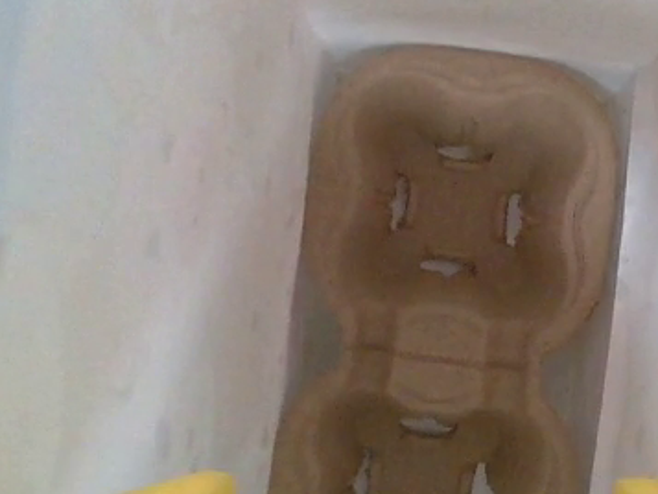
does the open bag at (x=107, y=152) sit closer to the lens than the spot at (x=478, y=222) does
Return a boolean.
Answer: True
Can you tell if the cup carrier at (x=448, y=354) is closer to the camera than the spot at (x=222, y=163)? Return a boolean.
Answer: False
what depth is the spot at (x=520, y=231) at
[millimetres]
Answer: 283 millimeters
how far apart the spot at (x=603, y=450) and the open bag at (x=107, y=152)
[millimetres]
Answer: 192 millimeters
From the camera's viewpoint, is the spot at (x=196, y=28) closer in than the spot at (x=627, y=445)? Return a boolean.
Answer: True
